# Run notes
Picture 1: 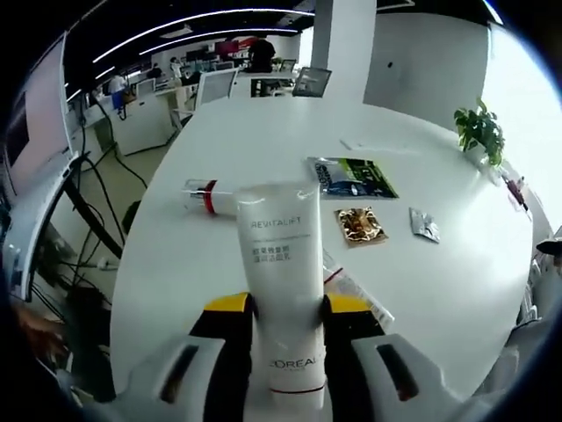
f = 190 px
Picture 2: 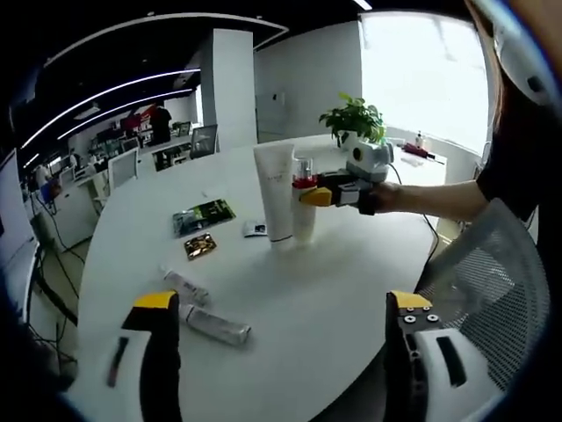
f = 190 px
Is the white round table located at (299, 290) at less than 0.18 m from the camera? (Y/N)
N
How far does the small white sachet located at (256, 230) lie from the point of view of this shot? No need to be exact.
About 0.38 m
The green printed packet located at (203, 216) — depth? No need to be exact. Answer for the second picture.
About 0.44 m
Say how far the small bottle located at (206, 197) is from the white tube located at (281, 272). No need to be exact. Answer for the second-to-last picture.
About 0.17 m
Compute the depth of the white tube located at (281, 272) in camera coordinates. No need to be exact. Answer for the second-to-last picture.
About 0.10 m
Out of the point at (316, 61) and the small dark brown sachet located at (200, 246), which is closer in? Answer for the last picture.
The small dark brown sachet located at (200, 246)
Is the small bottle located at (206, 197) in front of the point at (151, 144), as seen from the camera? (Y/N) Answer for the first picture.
Y
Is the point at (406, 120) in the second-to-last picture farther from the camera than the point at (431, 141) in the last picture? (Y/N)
N
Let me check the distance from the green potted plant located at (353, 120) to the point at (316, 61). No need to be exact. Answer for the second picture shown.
About 2.32 m
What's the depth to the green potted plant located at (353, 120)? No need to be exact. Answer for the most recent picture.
About 0.89 m
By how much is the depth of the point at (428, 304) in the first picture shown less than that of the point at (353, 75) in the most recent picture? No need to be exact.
1.80 m
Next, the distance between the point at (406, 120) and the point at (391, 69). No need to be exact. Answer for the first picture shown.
About 2.53 m
